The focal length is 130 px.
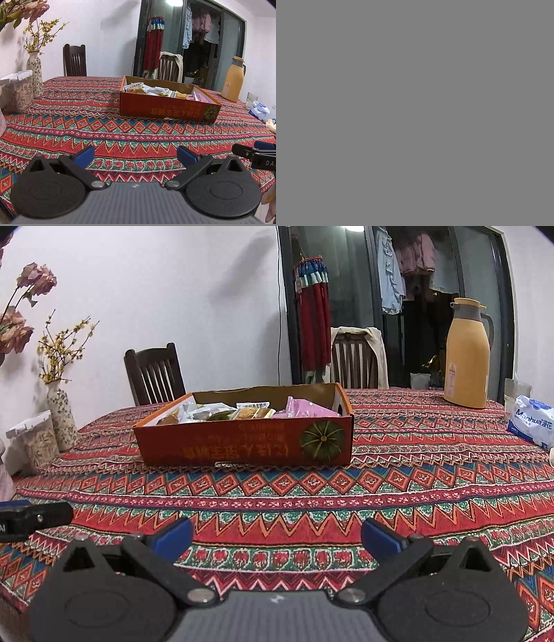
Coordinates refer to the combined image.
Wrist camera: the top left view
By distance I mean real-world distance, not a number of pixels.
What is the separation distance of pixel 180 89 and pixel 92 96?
1.258 ft

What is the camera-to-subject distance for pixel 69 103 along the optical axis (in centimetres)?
39.4

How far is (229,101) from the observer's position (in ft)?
2.207

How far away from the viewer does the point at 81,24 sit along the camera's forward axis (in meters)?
0.924

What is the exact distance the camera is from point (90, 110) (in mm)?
369

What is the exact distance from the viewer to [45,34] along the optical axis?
12.16 inches

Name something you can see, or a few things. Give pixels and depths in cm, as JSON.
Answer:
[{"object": "flower vase", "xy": [35, 74], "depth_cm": 37.2}, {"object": "orange cardboard box", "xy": [165, 112], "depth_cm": 36.0}]

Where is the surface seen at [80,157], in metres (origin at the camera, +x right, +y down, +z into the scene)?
(-0.048, 0.037, 0.100)

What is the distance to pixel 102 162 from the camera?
0.683 ft

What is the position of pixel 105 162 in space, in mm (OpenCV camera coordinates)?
(-53, 83, 210)

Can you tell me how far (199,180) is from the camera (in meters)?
0.058

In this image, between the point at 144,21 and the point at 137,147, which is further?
the point at 144,21

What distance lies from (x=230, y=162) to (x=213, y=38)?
3.411 m

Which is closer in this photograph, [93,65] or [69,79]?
[69,79]

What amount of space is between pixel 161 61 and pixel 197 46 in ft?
8.251

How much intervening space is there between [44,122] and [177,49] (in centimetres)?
225.9

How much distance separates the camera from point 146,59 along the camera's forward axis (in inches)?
62.48

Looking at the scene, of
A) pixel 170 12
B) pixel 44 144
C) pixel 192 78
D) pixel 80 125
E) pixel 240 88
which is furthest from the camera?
pixel 192 78
